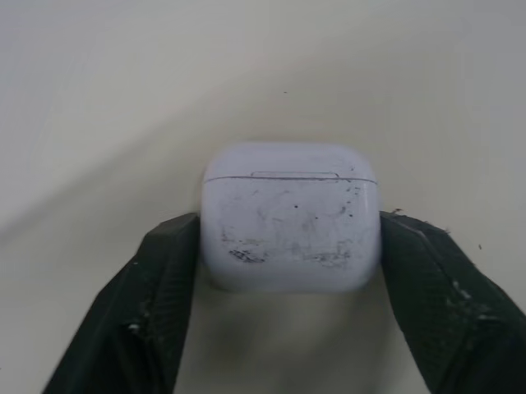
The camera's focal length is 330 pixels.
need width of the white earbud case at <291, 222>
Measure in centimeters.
Approximately 4.8 cm.
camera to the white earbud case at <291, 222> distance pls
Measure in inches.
Approximately 3.2 in.
